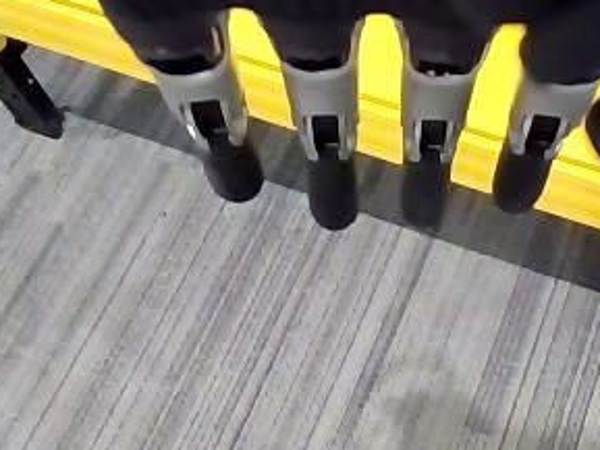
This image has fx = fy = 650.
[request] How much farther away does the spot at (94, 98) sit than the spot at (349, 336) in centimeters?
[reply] 19.0 centimeters
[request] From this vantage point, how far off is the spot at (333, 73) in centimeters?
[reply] 12.9 centimeters
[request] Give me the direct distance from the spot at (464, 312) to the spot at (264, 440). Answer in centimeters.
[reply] 24.2 centimeters
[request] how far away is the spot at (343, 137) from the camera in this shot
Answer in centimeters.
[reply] 17.5 centimeters
